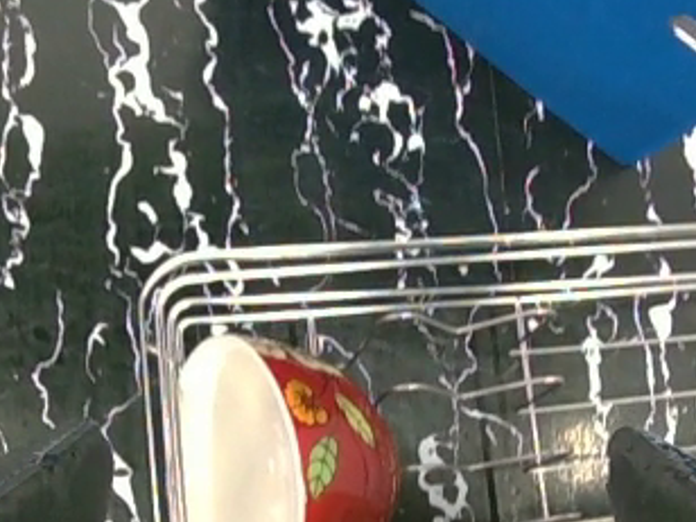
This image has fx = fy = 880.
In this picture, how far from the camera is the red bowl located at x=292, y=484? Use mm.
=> Its depth is about 300 millimeters.
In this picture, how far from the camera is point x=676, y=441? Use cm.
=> About 48.1 centimeters.
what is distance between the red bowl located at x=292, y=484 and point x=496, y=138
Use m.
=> That's roughly 0.262 meters.
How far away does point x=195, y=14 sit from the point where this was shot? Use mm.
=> That's 469 millimeters.
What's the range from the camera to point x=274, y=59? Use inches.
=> Depth: 18.6 inches.
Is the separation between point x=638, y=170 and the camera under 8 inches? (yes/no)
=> No
